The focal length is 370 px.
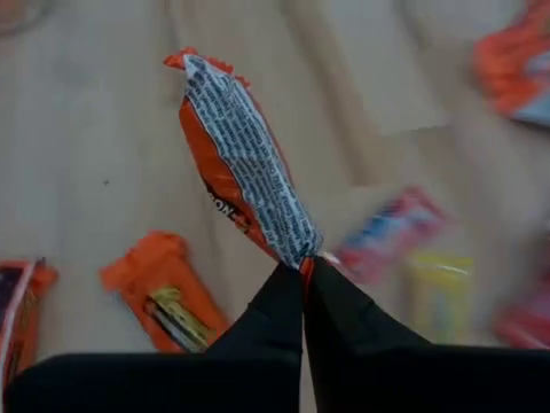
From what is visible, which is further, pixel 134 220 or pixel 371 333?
pixel 134 220

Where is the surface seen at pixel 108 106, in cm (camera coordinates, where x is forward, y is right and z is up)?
(20.2, -9.3, 5.6)

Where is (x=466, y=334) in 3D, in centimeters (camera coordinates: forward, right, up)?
(16.3, 8.2, -5.5)

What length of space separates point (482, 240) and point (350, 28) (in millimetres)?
145

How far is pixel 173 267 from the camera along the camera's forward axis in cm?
15.6

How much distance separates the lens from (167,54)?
218mm

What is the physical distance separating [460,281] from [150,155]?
15.7 centimetres

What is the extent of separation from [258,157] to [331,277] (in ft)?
0.122

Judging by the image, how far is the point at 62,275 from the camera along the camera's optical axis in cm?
16.5

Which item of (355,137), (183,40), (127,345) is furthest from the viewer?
(183,40)

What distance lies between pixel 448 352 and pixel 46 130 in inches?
8.62

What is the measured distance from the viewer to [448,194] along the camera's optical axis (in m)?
0.189

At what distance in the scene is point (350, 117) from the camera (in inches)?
8.04

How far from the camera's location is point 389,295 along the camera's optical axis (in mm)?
167

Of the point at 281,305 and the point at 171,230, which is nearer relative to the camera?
the point at 281,305

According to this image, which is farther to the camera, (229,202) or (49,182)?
(49,182)

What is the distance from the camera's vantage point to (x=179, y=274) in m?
0.155

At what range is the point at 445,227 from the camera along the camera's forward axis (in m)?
0.181

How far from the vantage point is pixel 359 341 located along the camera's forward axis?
61 mm

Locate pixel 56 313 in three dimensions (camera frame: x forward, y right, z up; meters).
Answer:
(0.159, -0.097, -0.047)

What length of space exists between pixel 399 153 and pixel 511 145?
0.060m

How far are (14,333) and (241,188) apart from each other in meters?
0.115

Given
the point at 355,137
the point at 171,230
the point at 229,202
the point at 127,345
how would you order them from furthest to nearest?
the point at 355,137 > the point at 171,230 > the point at 127,345 > the point at 229,202
